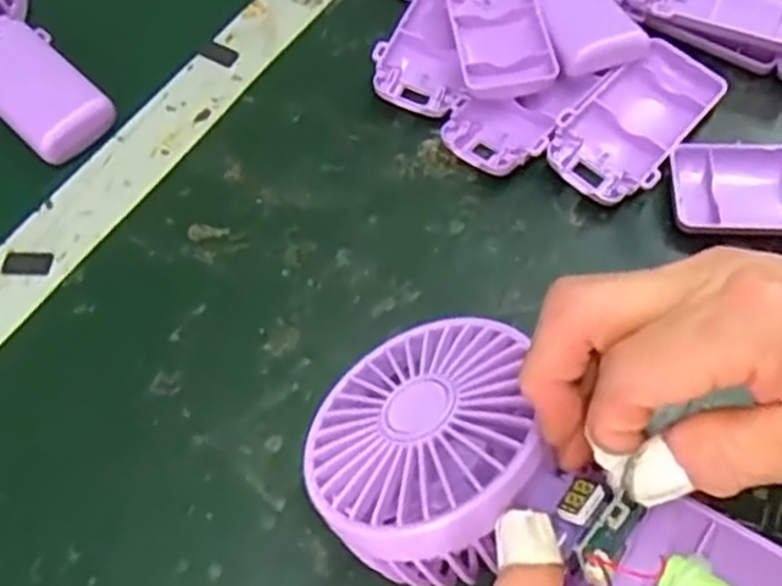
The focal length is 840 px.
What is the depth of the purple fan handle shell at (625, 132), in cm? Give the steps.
Opposite edges: (687, 54), (580, 194)
Actual span ≈ 8.2 cm
Span in the image = √((687 − 580)² + (194 − 54)²) = 176 px
Depth = focal length × actual span / span in the image = 840 × 8.2 / 176 = 39.1 cm
